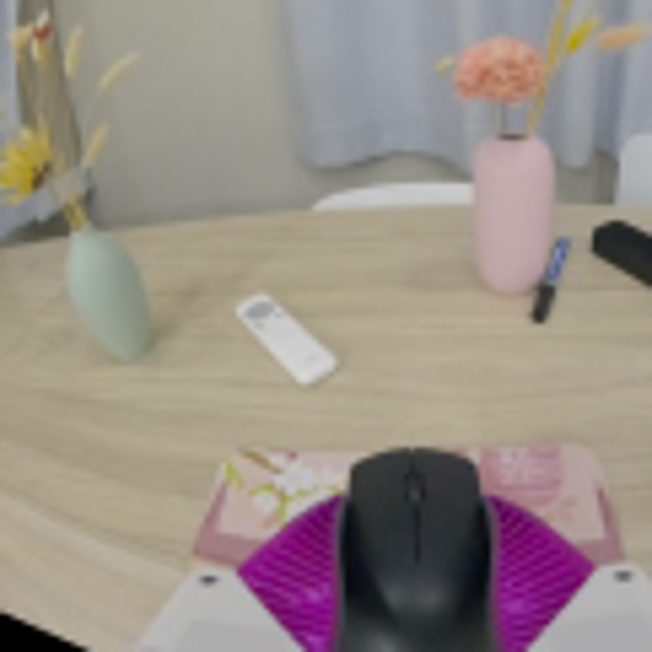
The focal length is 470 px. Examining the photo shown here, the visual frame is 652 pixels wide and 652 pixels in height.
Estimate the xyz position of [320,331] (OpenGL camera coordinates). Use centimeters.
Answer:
(-0.5, -0.5, -43.0)

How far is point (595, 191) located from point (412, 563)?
1.066m

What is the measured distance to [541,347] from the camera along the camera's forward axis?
35.4 centimetres

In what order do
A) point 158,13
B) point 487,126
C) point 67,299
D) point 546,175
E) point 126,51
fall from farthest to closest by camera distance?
point 126,51
point 158,13
point 487,126
point 67,299
point 546,175

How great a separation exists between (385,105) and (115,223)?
85.3 centimetres

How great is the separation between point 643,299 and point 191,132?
1046mm

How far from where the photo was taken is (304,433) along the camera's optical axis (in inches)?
13.26

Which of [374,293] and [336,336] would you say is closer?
[336,336]

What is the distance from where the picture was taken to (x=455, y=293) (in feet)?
1.438

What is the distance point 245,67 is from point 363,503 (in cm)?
104.0

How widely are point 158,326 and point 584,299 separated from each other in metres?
0.434

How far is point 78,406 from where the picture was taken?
408mm

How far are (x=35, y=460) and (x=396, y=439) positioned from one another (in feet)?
1.083

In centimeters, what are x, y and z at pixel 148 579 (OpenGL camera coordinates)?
(-12.4, -16.1, -25.7)

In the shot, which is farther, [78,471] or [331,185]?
[331,185]

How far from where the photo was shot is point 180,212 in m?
1.216

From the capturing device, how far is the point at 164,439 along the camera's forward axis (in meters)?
0.357

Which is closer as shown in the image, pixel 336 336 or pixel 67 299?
pixel 336 336

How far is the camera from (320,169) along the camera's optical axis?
41.71 inches

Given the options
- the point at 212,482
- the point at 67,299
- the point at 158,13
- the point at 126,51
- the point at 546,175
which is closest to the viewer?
the point at 212,482

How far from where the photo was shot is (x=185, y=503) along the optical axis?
304 millimetres

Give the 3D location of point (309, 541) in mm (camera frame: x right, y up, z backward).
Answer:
(-6, -58, -119)

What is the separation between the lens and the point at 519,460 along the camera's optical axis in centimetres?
27.3
